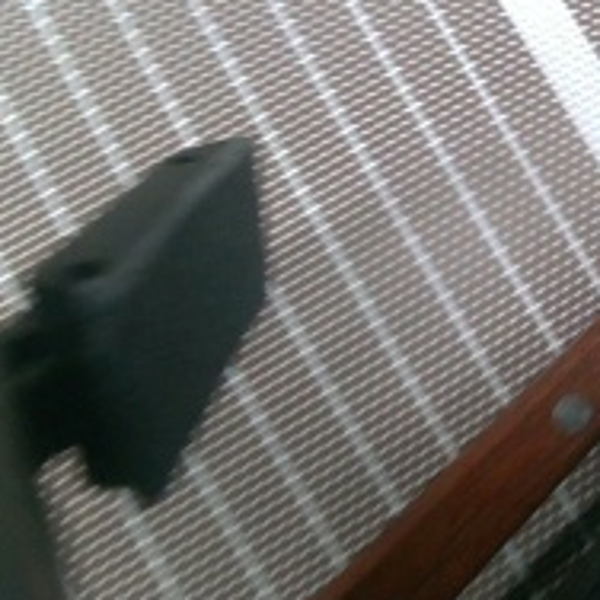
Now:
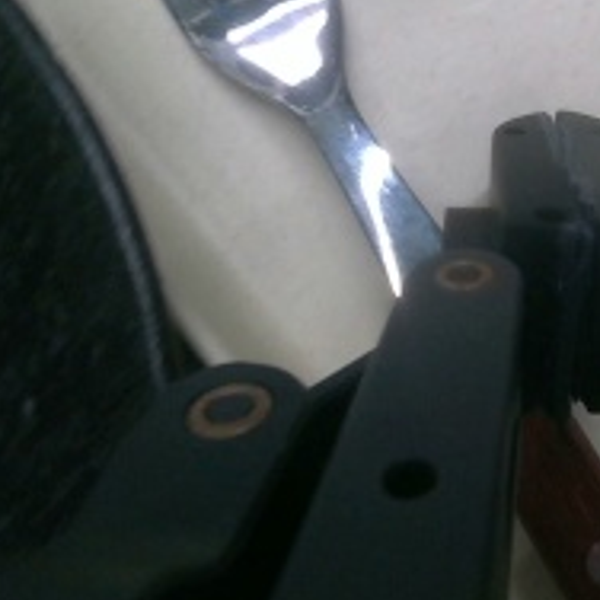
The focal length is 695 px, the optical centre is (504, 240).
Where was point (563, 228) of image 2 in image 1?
moved
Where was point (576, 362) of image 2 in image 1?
moved
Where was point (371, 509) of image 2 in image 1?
on the gripper
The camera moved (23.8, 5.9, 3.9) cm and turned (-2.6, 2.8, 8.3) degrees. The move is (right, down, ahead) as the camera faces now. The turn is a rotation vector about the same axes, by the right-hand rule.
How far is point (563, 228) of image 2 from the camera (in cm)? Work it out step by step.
In image 1: it moved, so can't triangulate
Depth ≈ 8.2 cm
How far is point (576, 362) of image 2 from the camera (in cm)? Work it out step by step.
In image 1: it moved, so can't triangulate
Depth ≈ 8.8 cm
